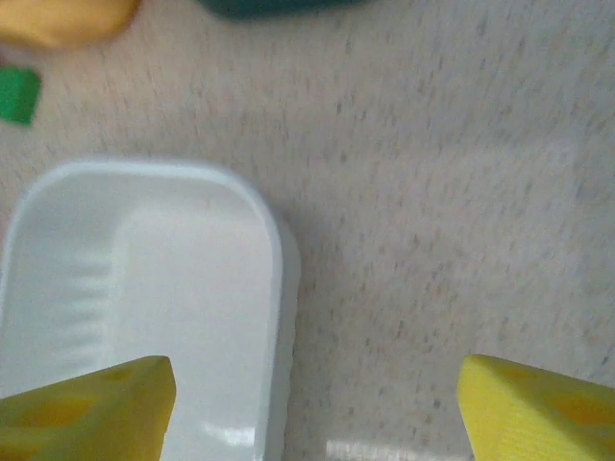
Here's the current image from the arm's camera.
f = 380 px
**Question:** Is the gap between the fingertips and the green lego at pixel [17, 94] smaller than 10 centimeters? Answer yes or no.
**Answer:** no

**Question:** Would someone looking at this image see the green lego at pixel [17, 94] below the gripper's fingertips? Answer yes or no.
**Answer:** no

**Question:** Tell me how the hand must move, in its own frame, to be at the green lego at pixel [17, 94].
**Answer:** 22.3 centimeters left; 4.2 centimeters up; 23.1 centimeters forward

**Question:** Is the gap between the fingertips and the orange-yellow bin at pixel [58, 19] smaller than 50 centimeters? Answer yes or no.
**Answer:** yes

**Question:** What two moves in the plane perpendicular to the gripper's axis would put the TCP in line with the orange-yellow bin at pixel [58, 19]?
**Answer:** 17.1 centimeters left; 9.1 centimeters up

